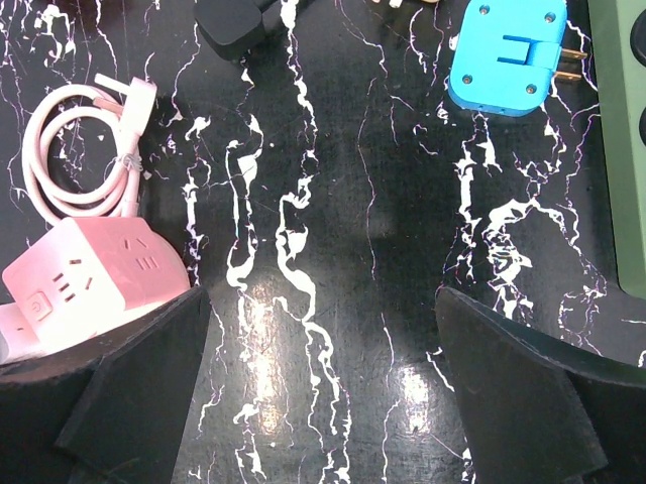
[request] How far is the green power strip from the fingertips along the camera's axes (x right, y down, z forward)? Express x, y, z in metres as the signed offset from the fingertips to it.
[reply] (0.161, -0.075, 0.058)
[request] How is the black plug positioned relative to the gripper's fingertips? Answer with x, y, z in metres, where the camera axes are x right, y down, z forward.
[reply] (-0.053, -0.153, 0.085)
[request] What is the position of the blue adapter expressed in the camera frame? Axes: x right, y down, z forward. Answer in metres.
[reply] (0.105, -0.109, 0.224)
